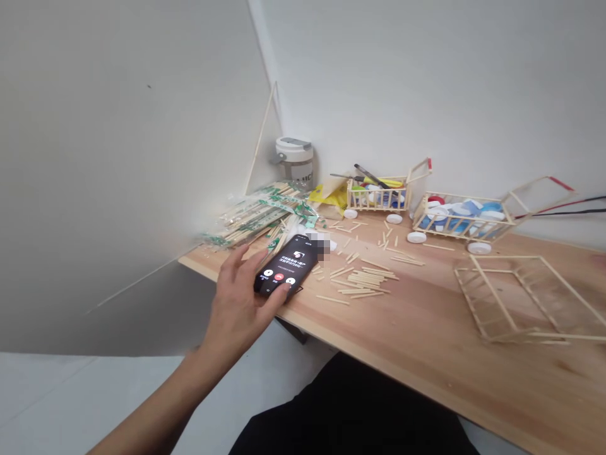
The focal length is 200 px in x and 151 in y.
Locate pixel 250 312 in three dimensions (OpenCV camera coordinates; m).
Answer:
(-0.060, 0.129, 0.238)

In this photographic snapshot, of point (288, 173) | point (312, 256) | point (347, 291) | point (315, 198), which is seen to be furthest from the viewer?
point (288, 173)

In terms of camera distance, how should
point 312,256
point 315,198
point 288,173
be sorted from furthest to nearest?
point 288,173
point 315,198
point 312,256

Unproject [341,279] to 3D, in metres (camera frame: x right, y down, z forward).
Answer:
(0.065, 0.114, 0.327)

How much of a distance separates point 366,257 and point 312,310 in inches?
5.79

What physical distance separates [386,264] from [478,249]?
0.164 m

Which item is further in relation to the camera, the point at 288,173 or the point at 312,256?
the point at 288,173

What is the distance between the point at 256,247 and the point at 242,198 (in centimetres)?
14.3

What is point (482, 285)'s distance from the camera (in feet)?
0.801

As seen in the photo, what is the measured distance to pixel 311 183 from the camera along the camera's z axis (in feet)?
1.726

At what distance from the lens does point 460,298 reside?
0.902 ft

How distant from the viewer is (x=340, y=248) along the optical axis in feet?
1.257

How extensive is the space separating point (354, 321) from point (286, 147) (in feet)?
1.418

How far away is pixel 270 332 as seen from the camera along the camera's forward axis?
2.365ft

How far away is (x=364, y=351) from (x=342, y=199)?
1.224 feet

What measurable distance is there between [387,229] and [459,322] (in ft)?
0.763

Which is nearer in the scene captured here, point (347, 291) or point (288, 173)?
point (347, 291)

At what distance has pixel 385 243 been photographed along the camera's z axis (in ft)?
1.243

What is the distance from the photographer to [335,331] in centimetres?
26.6

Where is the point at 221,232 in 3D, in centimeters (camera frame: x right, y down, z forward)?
(-15.6, 1.2, 40.2)

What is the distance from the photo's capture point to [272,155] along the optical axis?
46.4cm

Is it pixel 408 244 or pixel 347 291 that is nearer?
pixel 347 291

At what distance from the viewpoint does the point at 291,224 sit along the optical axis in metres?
0.434
